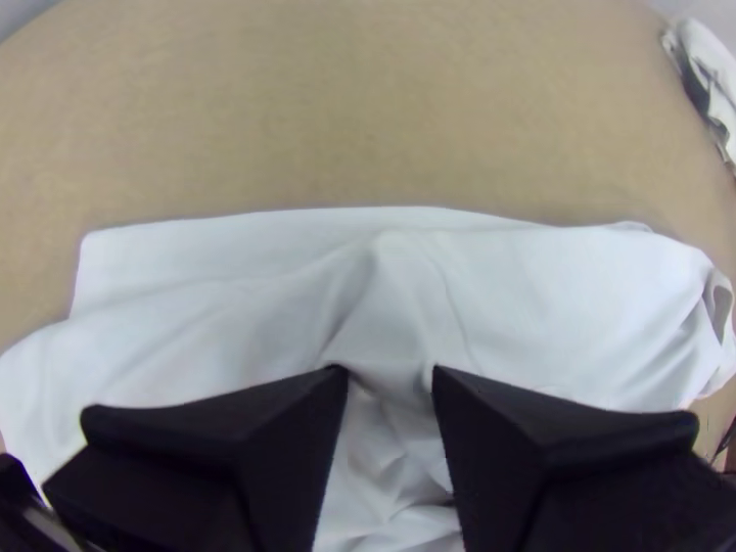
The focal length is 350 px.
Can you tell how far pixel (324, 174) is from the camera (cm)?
~18 centimeters.
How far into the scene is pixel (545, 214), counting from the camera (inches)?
~8 inches.
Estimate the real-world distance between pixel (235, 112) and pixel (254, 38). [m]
~0.06 meters.
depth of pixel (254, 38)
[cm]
~18 centimeters.
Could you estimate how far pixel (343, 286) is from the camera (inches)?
~6 inches.
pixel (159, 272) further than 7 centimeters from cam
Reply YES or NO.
YES.
